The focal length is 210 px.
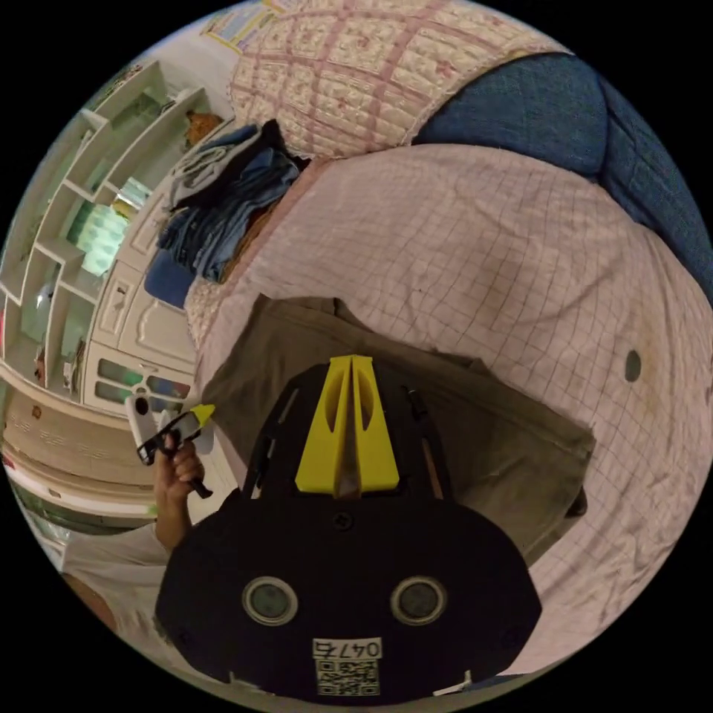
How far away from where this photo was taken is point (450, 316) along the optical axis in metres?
0.175

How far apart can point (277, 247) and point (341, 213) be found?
0.145m

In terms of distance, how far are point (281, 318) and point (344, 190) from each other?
264mm

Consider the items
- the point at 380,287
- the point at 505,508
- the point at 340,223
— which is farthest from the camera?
the point at 340,223

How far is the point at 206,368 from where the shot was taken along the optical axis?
371mm

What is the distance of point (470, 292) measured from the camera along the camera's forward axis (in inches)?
6.72

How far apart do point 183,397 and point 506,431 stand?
168.3cm

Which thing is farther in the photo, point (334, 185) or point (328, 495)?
point (334, 185)

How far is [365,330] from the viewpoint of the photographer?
0.689ft

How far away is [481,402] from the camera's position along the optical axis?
0.140 meters

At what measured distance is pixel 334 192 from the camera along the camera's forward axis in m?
0.315

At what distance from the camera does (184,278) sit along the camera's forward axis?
590 millimetres

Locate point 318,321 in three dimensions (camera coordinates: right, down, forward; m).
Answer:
(-0.048, -0.047, 0.237)

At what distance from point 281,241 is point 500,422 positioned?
1.442 ft

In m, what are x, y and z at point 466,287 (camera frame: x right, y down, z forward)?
(0.099, -0.069, 0.173)

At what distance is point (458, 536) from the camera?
3.9 cm

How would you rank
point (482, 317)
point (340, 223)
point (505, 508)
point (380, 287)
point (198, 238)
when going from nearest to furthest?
point (505, 508)
point (482, 317)
point (380, 287)
point (340, 223)
point (198, 238)

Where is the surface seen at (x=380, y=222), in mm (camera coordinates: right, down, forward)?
(28, -185, 242)

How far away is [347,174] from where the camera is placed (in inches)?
12.28

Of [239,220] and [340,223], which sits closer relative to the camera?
[340,223]

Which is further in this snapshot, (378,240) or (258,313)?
(258,313)

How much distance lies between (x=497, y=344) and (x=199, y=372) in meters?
0.540

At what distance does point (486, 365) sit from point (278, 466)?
0.525ft
